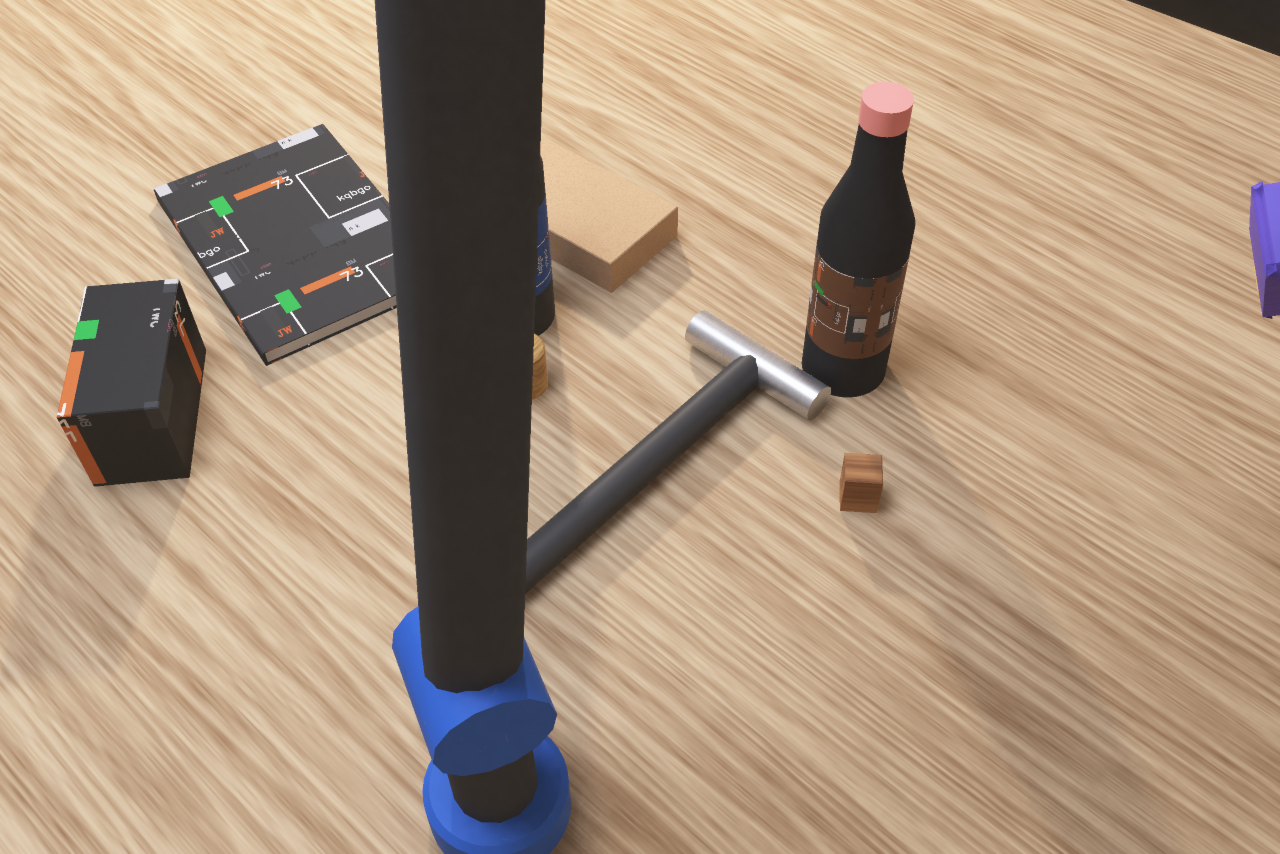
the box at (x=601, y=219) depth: 100 centimeters
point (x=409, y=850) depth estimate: 72 centimeters
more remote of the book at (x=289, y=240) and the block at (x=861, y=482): The book
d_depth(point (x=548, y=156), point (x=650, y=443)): 18 centimeters
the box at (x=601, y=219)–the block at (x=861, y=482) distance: 30 centimeters
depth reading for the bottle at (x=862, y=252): 82 centimeters
